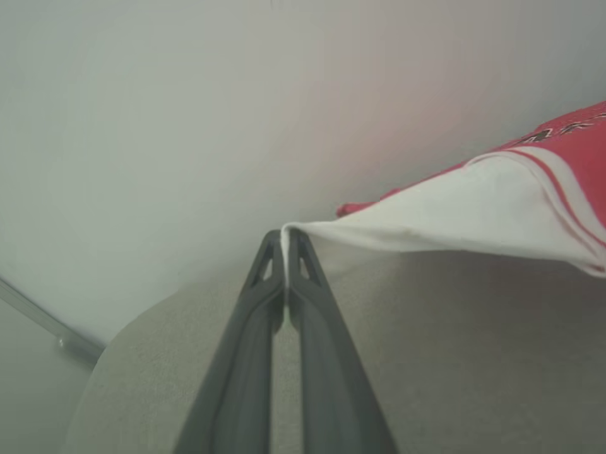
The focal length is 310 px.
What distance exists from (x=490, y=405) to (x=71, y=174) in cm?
59.7

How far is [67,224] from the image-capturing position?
1.711 ft

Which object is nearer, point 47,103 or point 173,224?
point 47,103

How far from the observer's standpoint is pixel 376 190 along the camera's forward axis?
1.800ft

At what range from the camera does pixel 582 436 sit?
15.5 centimetres

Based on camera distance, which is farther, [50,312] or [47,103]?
[50,312]

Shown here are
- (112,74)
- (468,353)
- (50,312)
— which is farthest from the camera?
(50,312)

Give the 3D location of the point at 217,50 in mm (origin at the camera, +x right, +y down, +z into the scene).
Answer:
(-119, -244, 411)

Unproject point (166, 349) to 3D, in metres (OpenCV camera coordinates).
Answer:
(-0.153, 0.137, 0.341)

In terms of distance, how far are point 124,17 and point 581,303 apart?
0.56 meters

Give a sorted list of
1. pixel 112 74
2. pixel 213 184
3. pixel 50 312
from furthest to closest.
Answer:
pixel 50 312 > pixel 213 184 > pixel 112 74

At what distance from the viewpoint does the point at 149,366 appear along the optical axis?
331mm

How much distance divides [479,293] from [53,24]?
1.872 feet

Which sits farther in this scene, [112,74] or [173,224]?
[173,224]

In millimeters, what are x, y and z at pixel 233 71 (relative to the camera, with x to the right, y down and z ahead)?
(-99, -223, 428)

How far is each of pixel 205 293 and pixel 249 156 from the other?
229 mm

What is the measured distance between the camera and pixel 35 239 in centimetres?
52.9

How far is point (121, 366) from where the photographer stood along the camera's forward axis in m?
0.36

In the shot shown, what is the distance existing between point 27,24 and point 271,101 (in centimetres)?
33.1

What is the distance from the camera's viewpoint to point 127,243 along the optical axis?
55.9 cm

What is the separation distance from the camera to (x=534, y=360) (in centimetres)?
19.0

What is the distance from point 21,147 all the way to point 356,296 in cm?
53.7

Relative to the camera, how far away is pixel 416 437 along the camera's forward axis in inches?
7.28
